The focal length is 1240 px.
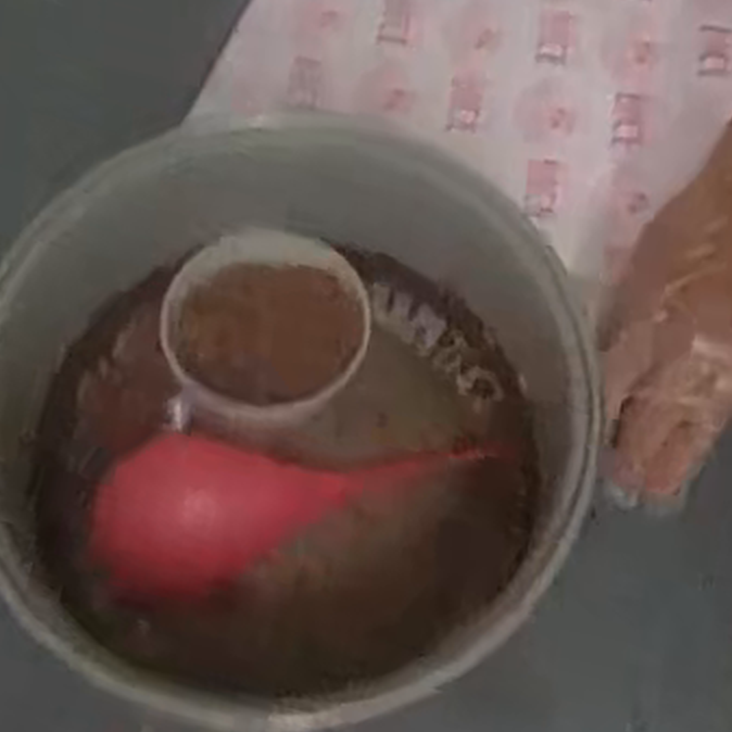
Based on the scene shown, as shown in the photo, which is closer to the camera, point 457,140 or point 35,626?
point 35,626

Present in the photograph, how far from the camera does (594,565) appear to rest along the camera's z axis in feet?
1.868

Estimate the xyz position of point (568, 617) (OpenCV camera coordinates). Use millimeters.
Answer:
(91, 113, 564)

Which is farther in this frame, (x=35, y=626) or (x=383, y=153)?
(x=383, y=153)

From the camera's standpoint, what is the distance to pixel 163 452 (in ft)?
1.756

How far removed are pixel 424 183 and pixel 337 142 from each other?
39 mm

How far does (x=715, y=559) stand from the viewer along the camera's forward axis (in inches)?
22.20

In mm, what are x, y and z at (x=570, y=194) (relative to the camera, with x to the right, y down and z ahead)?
(103, -86, 624)

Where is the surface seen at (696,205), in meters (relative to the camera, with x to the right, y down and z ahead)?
(0.138, -0.067, 0.520)

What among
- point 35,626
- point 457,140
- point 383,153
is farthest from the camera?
point 457,140

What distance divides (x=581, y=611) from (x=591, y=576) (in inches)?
0.65

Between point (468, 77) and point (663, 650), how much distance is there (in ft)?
0.996

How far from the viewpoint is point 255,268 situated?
0.562 meters

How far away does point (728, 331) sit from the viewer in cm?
51.1

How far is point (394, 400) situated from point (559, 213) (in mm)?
130

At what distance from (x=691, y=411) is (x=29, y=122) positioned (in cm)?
41.2

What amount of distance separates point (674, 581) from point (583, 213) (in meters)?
0.183

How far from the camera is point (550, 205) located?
62.0cm

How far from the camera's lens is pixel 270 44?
662 mm

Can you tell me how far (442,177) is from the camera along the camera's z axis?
0.500m

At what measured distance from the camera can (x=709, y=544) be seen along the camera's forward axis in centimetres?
56.5

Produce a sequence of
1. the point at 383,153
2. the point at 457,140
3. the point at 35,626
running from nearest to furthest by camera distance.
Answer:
the point at 35,626, the point at 383,153, the point at 457,140
